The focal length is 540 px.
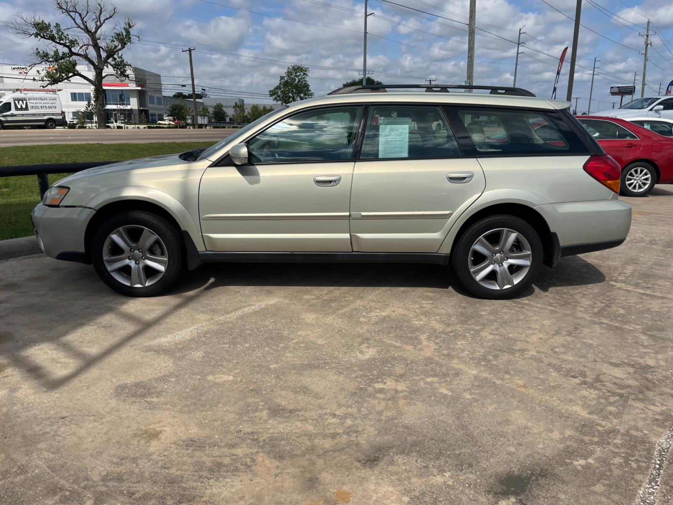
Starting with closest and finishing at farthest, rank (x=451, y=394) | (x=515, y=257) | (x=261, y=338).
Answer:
(x=451, y=394) < (x=261, y=338) < (x=515, y=257)

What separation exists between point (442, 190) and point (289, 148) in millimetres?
1345

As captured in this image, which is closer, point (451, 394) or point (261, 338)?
point (451, 394)

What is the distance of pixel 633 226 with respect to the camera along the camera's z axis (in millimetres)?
8117

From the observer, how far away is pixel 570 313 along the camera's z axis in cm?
449

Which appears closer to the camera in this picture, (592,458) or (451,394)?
(592,458)

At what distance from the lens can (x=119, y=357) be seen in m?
3.64

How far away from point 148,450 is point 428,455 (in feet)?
4.50

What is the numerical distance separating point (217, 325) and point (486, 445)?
2259 mm

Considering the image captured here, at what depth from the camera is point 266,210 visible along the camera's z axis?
460 cm

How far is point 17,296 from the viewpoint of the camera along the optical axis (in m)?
4.80

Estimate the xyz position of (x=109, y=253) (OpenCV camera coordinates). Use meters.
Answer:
(-1.97, 0.01, 4.73)

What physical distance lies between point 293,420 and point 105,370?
136cm

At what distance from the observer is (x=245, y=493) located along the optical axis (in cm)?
239

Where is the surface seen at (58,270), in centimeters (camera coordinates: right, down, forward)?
(-285, 19, 559)

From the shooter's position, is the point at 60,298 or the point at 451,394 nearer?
the point at 451,394

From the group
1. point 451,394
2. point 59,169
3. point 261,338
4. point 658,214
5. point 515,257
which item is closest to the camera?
point 451,394

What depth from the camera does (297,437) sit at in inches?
110

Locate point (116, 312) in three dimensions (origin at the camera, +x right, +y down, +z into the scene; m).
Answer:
(-1.80, 0.49, 4.44)

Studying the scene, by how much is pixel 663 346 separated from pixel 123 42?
54.2 metres

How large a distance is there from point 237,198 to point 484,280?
2247 mm

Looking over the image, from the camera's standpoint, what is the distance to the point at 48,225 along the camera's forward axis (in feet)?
15.6

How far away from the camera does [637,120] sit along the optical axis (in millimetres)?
13281
